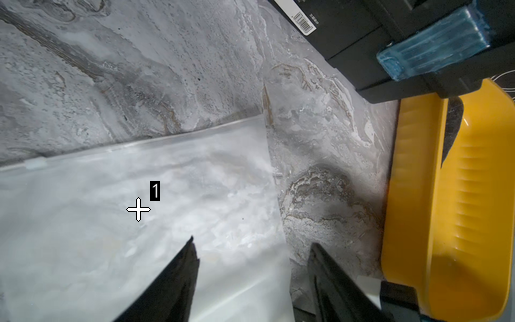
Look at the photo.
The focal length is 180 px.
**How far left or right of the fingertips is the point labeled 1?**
left: 11.3cm

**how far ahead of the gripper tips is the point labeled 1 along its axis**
7.3cm

